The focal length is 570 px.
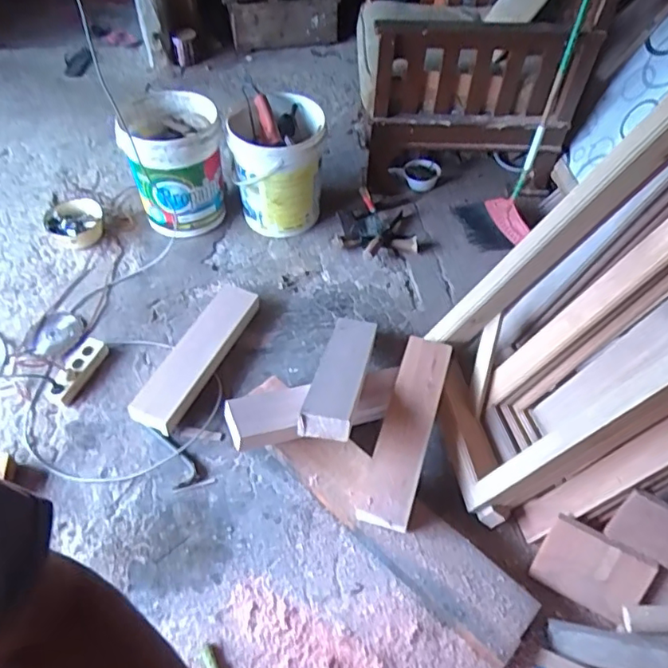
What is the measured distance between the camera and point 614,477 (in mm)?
1161

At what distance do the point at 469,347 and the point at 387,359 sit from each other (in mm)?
239

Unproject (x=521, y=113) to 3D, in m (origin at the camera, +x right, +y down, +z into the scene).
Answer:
(0.631, -0.741, 1.913)

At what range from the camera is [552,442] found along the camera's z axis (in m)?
1.157

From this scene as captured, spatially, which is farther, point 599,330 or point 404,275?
point 404,275

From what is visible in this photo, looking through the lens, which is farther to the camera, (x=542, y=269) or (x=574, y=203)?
(x=542, y=269)

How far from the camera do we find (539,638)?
1.165 m

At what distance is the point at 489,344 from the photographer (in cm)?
150.6

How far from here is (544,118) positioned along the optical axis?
1.819m

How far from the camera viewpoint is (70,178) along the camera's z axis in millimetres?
2022

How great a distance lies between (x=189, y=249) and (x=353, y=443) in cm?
87.1

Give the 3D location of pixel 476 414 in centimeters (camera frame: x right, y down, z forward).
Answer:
(36.2, 20.6, 144.9)

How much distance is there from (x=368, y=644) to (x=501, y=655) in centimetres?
26.8

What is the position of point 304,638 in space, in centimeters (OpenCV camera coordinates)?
(-6.1, 63.4, 118.6)

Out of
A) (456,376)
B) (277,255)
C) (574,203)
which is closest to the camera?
(574,203)

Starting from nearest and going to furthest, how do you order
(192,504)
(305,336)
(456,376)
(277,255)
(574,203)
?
(574,203) → (192,504) → (456,376) → (305,336) → (277,255)

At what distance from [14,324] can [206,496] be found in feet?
2.642

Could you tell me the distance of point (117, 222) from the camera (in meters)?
1.920

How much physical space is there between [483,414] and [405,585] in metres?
0.458

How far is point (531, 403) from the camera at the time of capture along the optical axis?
1.455 meters

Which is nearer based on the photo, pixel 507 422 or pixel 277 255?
pixel 507 422

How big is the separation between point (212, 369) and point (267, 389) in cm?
20.3

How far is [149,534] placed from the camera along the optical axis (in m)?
1.315
